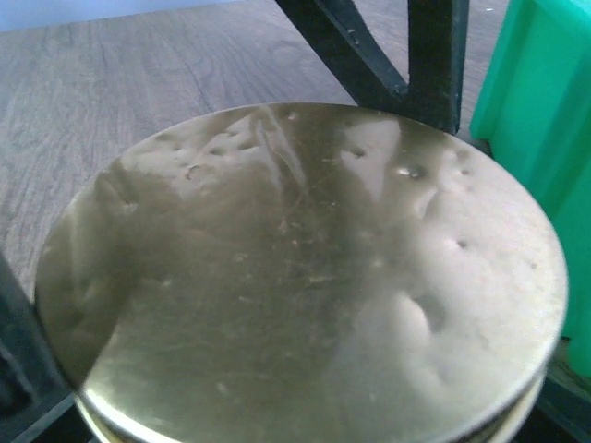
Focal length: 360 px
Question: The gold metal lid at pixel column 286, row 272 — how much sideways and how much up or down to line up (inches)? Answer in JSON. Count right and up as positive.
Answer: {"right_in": -0.1, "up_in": 1.7}

